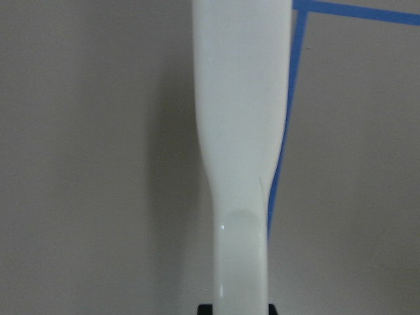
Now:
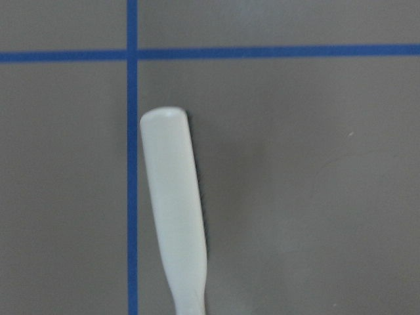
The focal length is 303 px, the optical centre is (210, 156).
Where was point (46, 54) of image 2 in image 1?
out of view
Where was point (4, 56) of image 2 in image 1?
out of view
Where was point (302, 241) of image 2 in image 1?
out of view
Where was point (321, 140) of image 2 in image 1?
out of view
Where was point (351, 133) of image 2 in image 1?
out of view
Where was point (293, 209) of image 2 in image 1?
out of view
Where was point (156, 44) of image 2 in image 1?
out of view
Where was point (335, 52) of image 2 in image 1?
out of view
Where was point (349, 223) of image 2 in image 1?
out of view
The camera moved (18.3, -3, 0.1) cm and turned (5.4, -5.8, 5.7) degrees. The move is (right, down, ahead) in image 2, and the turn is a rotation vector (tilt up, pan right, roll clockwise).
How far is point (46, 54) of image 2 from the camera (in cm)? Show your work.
Same point in image 1: out of view, so can't triangulate
Depth ≈ 29.2 cm
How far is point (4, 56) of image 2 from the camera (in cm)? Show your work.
Same point in image 1: out of view, so can't triangulate
Depth ≈ 29.4 cm
